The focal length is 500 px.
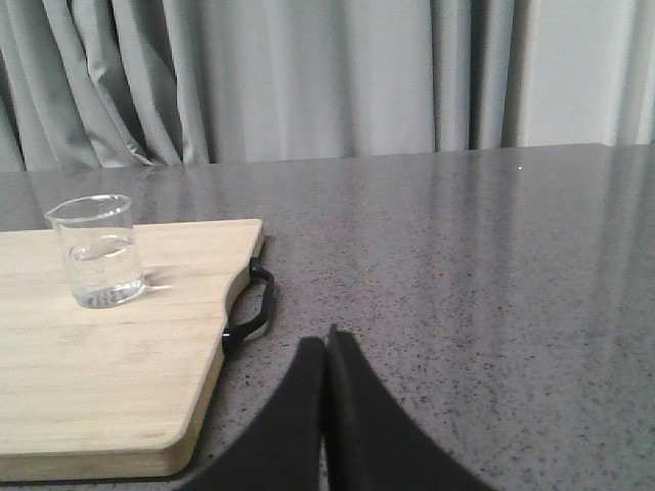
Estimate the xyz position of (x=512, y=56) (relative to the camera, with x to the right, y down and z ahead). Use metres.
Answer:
(0.260, -0.256, 0.726)

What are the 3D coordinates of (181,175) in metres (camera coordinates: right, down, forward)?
(-0.211, -0.084, 0.710)

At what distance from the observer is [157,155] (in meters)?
0.77

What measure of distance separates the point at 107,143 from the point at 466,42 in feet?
1.80

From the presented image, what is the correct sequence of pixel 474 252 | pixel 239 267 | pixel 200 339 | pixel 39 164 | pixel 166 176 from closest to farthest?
pixel 200 339
pixel 239 267
pixel 474 252
pixel 166 176
pixel 39 164

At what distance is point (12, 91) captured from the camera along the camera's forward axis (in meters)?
0.74

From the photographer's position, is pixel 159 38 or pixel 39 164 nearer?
pixel 159 38

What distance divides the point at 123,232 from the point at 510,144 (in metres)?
0.62

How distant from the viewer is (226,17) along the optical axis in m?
0.73

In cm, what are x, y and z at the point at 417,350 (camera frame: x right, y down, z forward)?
(4.9, 6.6, 28.6)

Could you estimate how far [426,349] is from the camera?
0.29 meters

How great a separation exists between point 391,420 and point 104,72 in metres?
0.75

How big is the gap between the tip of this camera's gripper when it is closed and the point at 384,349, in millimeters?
177

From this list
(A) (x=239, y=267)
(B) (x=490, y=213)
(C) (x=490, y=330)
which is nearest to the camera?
(C) (x=490, y=330)

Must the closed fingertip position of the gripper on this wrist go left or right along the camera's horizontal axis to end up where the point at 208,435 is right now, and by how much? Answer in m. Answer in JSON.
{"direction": "left", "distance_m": 0.057}

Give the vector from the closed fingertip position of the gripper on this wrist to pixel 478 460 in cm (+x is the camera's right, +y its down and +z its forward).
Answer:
(6.1, 6.3, 9.4)

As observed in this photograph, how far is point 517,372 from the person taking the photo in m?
0.26

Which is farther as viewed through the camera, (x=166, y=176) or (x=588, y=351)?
(x=166, y=176)

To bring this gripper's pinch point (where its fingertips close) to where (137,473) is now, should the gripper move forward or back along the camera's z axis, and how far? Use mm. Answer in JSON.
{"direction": "forward", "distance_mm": 90}

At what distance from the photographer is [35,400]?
23.4 cm

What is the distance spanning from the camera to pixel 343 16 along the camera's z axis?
71.1 cm

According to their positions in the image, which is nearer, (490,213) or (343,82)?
(490,213)

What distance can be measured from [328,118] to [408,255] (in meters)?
0.40

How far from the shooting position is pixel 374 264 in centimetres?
39.7

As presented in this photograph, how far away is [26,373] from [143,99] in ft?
1.81

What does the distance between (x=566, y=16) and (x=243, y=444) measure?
2.546 feet

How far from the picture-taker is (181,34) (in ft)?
2.29
